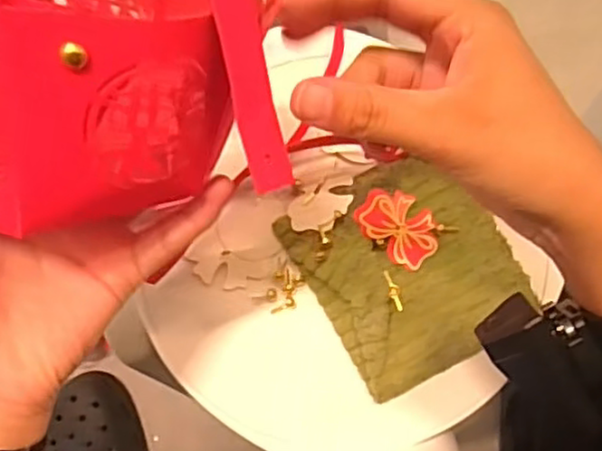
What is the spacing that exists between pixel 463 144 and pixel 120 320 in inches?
9.89

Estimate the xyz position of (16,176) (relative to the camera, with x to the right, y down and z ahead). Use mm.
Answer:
(-83, -14, 224)

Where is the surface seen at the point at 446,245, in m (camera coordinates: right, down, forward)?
(0.088, 0.012, 0.399)

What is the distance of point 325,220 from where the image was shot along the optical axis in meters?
0.407

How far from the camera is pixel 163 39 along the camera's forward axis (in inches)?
8.67

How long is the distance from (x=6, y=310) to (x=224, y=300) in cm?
15.0

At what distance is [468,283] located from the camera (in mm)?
392

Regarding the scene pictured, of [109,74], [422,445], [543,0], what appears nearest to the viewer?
[109,74]

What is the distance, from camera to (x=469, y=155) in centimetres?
24.3

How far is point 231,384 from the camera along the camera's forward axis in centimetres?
39.5

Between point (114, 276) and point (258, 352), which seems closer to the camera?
point (114, 276)

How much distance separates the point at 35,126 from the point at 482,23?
153 mm

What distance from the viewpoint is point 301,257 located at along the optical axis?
15.93 inches

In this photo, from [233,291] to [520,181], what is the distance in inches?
8.35

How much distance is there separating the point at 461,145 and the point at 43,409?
0.610 feet

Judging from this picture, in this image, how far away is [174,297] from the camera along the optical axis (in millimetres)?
407

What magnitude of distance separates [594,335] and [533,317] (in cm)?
2.6

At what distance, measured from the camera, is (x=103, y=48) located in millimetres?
214

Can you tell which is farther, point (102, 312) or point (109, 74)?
point (102, 312)

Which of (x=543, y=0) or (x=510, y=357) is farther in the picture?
(x=543, y=0)

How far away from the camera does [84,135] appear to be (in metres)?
0.223

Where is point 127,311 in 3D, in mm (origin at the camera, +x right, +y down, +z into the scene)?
(-98, 51, 413)

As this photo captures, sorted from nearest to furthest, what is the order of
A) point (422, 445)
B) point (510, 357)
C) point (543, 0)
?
1. point (510, 357)
2. point (422, 445)
3. point (543, 0)
